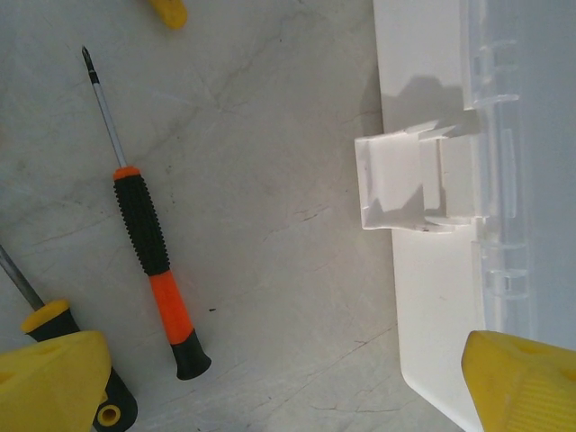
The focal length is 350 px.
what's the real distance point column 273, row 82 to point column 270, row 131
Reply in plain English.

Point column 273, row 82 and point column 270, row 131 sit about 2.4 cm from each other.

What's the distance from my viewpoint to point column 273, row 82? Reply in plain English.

Seen from the camera, point column 273, row 82 lies at a depth of 17.4 cm.

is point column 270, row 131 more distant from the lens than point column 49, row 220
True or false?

true

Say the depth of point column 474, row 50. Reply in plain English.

Point column 474, row 50 lies at roughly 12.6 cm from the camera.

